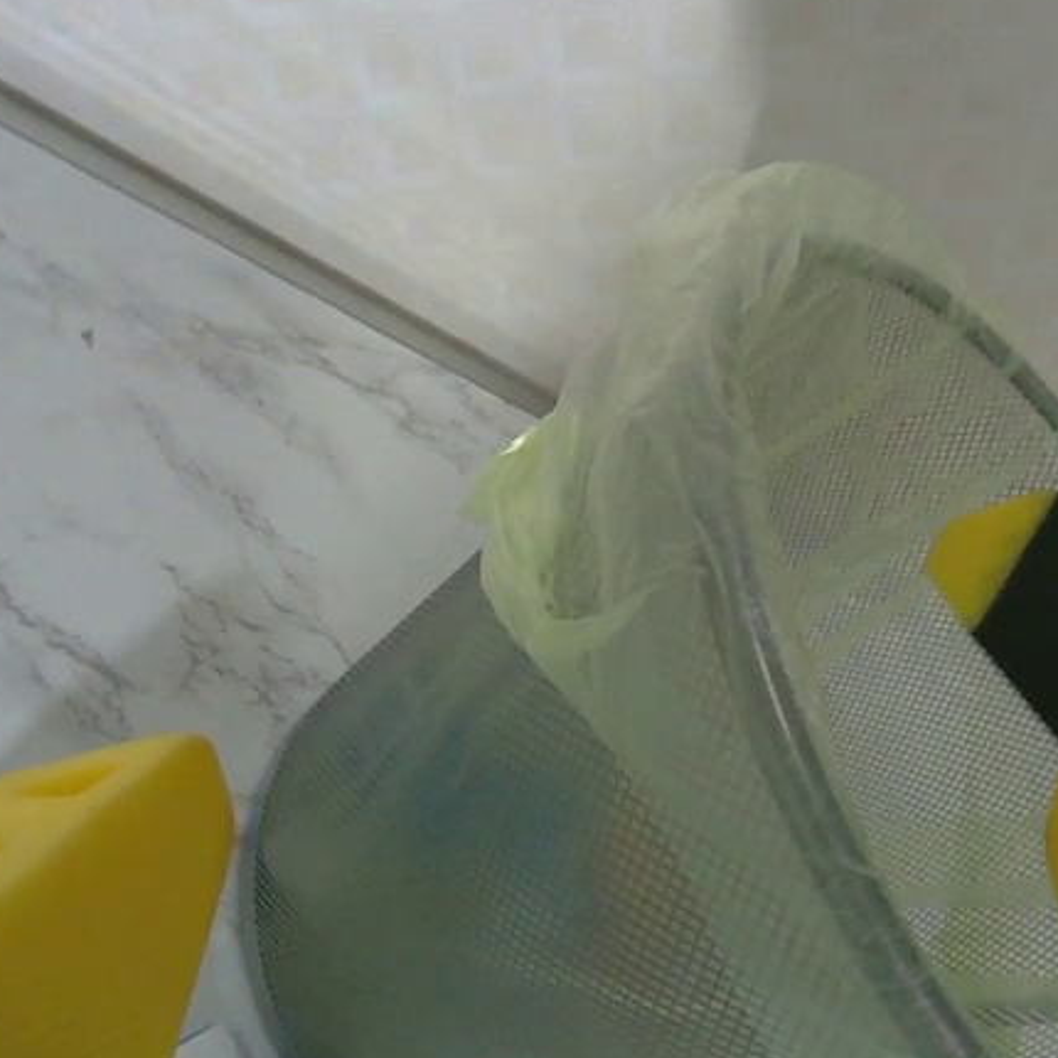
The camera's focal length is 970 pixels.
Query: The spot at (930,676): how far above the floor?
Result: around 183 millimeters
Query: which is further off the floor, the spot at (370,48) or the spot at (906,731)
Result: the spot at (906,731)
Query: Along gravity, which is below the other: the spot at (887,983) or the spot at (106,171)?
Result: the spot at (106,171)
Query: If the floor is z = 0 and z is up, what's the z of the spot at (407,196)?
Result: around 61 millimeters
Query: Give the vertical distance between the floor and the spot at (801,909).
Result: around 271 millimeters
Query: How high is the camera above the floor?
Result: around 382 millimeters
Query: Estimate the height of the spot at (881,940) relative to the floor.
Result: around 281 millimeters
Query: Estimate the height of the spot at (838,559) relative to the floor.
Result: around 178 millimeters
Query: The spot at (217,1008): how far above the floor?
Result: around 0 millimeters
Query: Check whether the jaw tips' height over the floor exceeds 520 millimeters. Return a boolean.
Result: false
